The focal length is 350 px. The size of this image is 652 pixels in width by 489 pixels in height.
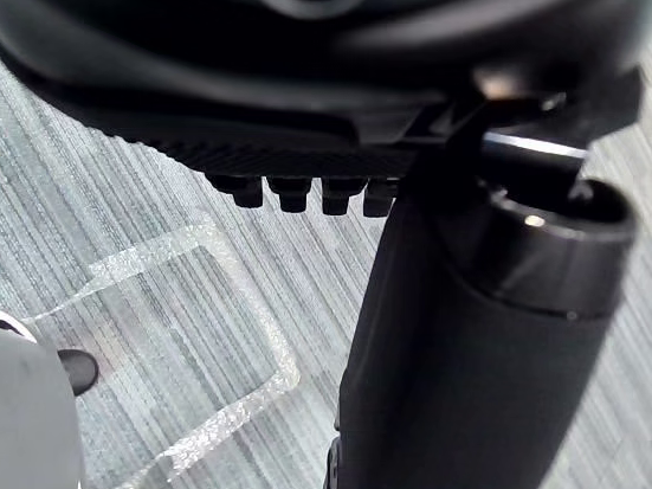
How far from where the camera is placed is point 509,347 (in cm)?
4.5

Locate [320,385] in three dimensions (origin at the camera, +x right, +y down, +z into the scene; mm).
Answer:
(-11, 245, 609)

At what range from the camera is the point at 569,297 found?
4.3cm

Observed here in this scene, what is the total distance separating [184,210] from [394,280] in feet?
1.87

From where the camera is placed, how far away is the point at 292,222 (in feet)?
2.09

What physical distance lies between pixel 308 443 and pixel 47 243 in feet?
1.65

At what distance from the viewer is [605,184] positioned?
0.05 metres

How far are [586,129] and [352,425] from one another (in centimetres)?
5.8

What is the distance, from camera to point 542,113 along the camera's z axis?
0.152 feet

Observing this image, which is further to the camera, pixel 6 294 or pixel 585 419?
pixel 585 419

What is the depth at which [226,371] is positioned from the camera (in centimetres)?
55.6

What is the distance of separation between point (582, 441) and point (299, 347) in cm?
73.7

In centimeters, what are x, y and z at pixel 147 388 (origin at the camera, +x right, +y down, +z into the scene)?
(-26.2, 21.1, 51.2)

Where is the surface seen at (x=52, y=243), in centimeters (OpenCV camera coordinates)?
(-38.7, -0.2, 49.7)

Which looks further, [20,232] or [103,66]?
[20,232]

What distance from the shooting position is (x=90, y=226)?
0.52 meters

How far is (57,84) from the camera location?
0.07 metres

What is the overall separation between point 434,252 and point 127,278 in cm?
57.1

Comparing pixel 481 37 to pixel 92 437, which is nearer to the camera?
pixel 481 37

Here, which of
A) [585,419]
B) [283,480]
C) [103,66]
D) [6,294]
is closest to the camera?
[103,66]

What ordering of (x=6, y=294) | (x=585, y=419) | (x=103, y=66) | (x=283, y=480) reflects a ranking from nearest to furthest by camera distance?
(x=103, y=66) < (x=6, y=294) < (x=283, y=480) < (x=585, y=419)

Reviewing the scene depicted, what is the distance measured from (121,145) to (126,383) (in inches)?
14.09

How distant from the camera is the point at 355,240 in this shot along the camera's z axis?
26.94 inches
